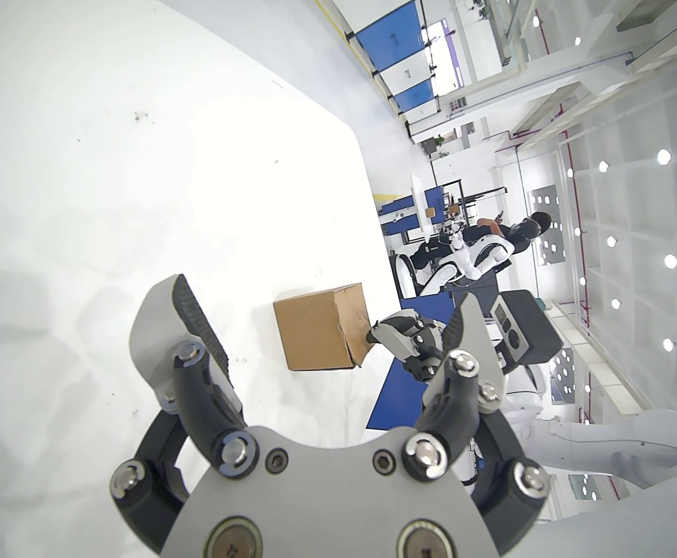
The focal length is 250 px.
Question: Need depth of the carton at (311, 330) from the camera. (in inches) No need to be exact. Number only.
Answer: 11

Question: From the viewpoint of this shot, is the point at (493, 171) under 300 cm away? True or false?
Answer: False.

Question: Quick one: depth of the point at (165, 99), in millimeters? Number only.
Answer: 212

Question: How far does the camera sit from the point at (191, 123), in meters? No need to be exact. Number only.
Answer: 0.23

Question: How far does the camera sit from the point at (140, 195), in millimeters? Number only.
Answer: 183

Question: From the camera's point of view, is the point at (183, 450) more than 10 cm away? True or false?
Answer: True.

